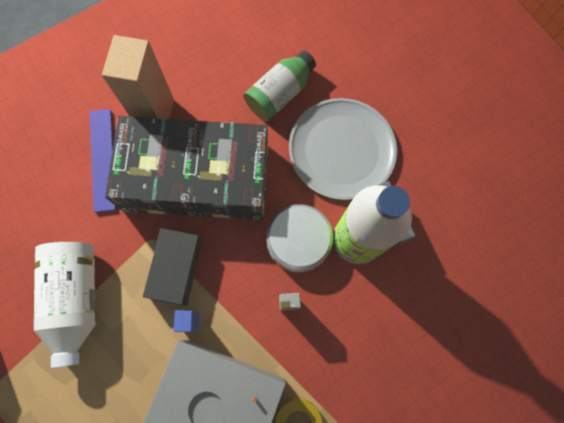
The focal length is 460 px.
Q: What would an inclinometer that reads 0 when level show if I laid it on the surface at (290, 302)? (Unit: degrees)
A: 0°.
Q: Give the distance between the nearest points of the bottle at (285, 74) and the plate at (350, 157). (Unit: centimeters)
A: 2.6 centimetres.
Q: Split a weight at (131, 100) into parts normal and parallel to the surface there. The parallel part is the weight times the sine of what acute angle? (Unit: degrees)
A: 90°.
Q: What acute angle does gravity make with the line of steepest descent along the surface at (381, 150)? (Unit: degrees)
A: 76°.
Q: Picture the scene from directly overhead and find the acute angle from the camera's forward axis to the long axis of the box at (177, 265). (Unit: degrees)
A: 6°.
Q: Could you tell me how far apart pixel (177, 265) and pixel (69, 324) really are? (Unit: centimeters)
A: 13.7 centimetres.
